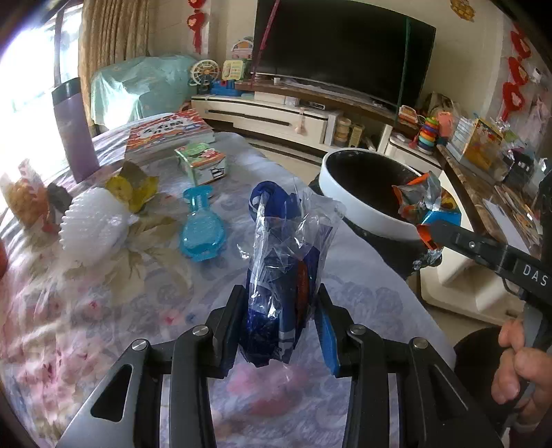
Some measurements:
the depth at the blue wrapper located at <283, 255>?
3.7 inches.

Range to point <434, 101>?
38.7 inches.

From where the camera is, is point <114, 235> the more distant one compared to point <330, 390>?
Yes.

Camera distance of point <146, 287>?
5.9 inches.

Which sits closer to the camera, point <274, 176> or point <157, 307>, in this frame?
Point <157, 307>.

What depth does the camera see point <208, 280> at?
6.4 inches.

